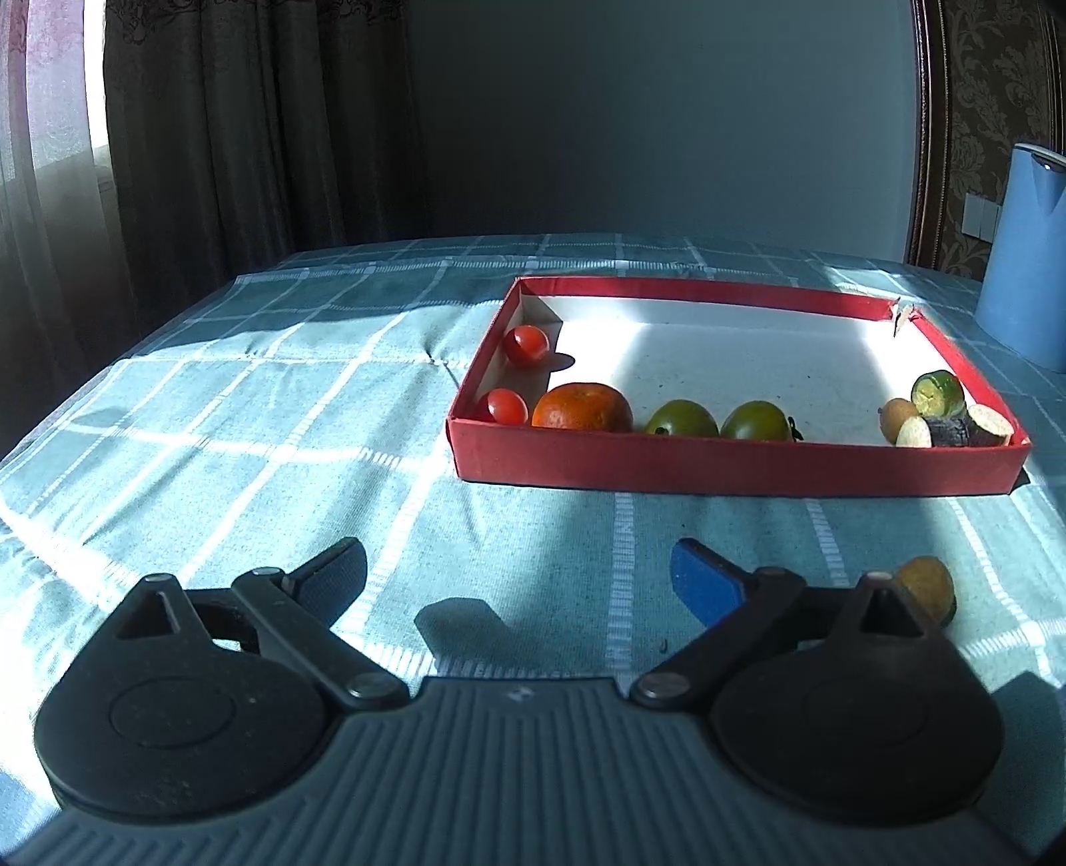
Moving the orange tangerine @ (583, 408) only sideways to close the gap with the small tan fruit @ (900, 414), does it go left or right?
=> right
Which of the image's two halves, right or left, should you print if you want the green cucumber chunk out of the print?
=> left
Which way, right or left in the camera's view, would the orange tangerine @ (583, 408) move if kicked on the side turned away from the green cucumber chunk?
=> right
